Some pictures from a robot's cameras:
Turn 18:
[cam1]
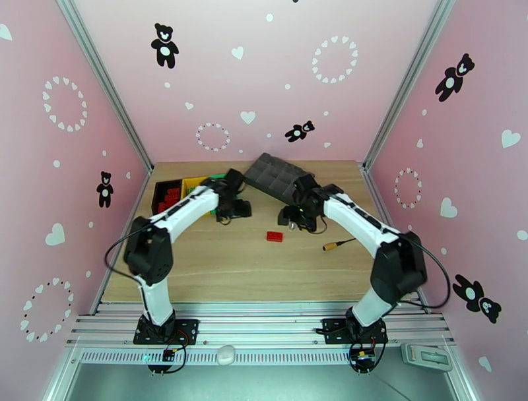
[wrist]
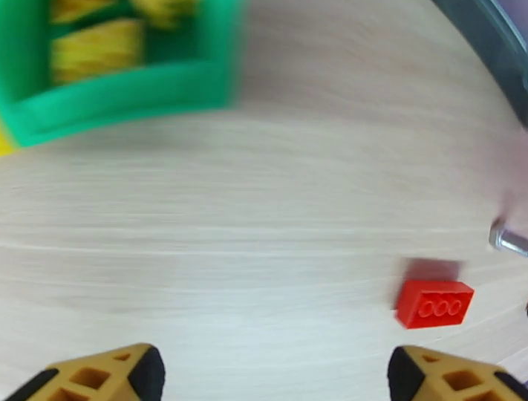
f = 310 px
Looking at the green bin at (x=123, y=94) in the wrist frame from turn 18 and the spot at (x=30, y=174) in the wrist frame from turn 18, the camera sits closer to the green bin at (x=123, y=94) in the wrist frame from turn 18.
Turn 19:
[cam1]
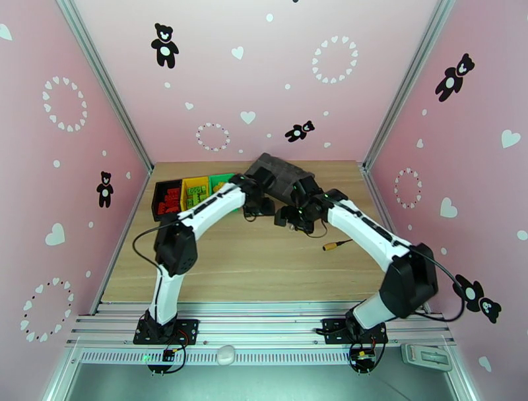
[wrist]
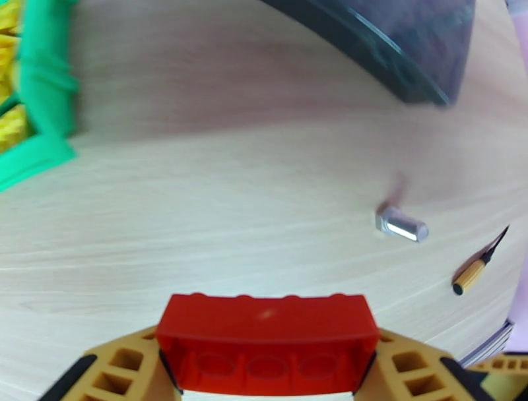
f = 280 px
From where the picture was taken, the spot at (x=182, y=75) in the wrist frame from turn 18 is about 122 mm away.
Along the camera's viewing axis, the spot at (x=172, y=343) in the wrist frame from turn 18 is 191 mm out.
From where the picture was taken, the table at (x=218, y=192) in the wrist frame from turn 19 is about 192 mm away.
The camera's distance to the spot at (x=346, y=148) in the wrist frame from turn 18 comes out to 182 mm.
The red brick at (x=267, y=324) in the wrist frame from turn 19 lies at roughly 72 mm from the camera.
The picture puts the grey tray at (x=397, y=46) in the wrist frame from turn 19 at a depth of 140 mm.
